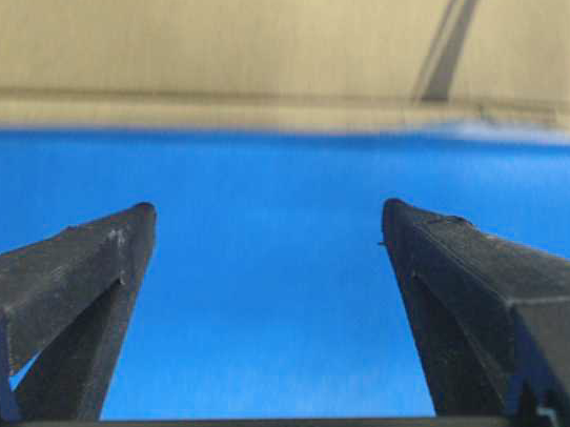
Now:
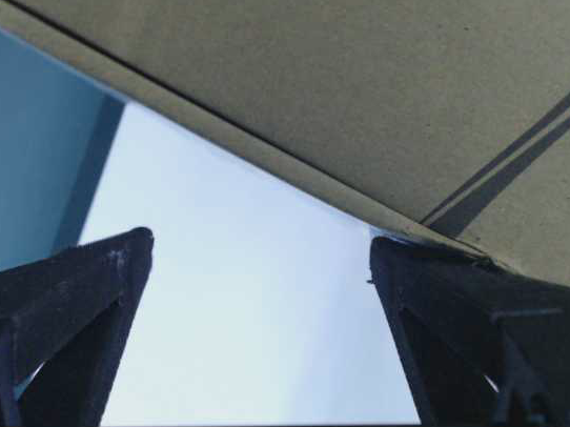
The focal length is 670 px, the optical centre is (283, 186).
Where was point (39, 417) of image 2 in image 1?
on the gripper
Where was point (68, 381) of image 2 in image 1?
on the gripper
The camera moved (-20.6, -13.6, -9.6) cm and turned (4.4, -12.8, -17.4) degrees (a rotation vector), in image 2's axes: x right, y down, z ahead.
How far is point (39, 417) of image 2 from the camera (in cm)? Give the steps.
Match in image 1: it moves with the camera, so can't triangulate
Estimated depth ≈ 11.7 cm
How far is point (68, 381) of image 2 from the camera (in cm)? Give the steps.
Match in image 1: it moves with the camera, so can't triangulate
Estimated depth ≈ 12.4 cm
